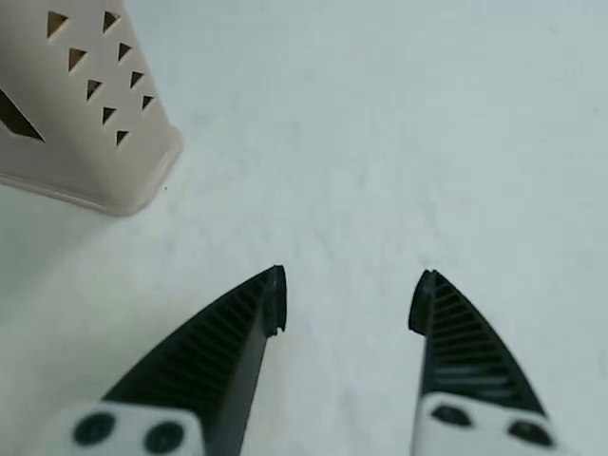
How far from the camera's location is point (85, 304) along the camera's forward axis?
0.746 ft

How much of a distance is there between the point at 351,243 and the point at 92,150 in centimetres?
13.9

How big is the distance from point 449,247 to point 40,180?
0.747 feet

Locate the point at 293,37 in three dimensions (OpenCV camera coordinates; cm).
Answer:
(-1.6, -15.7, 35.4)

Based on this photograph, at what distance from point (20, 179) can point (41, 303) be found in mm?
73

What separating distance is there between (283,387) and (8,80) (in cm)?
17.0

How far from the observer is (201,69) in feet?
1.095

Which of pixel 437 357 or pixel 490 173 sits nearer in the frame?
pixel 437 357

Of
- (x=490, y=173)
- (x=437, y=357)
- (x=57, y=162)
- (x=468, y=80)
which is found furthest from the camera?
(x=468, y=80)

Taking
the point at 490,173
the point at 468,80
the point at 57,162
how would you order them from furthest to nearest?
the point at 468,80, the point at 490,173, the point at 57,162

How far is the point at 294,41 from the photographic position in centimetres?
35.1

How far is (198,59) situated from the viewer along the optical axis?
34.1 cm

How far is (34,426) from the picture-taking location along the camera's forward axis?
195mm

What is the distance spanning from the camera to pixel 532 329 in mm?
215

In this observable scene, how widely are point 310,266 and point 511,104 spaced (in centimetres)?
19.1

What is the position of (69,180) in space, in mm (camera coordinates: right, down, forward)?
(-126, -25, 223)

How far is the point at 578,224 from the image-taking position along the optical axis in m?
0.247

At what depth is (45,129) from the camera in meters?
0.182

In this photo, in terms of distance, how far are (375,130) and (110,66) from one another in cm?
16.7

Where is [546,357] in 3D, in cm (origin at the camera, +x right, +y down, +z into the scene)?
(11.3, 6.2, 20.7)

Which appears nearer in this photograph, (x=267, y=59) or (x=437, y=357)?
(x=437, y=357)

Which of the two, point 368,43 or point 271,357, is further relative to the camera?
point 368,43

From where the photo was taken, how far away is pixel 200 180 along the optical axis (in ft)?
0.892
